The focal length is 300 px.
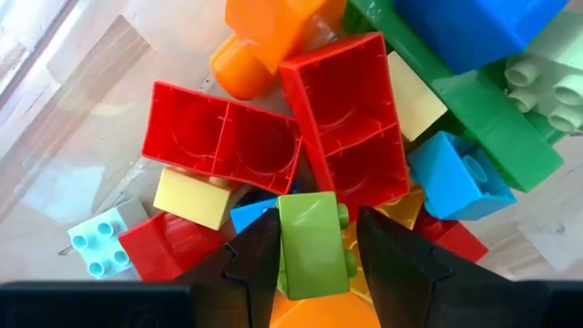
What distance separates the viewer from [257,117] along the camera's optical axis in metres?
0.116

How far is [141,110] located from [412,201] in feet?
0.486

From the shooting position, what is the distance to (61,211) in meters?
0.177

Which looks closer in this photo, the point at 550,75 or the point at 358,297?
the point at 550,75

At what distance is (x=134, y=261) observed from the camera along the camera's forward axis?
5.35 inches

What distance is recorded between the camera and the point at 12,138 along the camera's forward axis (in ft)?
0.564

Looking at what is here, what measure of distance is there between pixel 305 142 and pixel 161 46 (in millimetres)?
104

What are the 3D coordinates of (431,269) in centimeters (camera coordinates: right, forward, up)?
(2.9, 6.2, -2.2)

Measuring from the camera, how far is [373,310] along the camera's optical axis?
12.4cm

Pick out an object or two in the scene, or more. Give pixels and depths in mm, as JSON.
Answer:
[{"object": "light green brick", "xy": [314, 240], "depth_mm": 95}]

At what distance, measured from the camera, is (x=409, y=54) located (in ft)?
0.371

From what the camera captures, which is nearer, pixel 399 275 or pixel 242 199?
pixel 399 275

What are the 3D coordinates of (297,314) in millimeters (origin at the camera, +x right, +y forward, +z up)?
(1, 129, -65)

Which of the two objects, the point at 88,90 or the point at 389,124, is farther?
the point at 88,90

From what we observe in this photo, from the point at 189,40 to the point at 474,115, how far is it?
0.140 metres

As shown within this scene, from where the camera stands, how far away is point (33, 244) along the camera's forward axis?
18.3cm

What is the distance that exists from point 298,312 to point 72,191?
15.0 cm

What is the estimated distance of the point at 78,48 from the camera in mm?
160
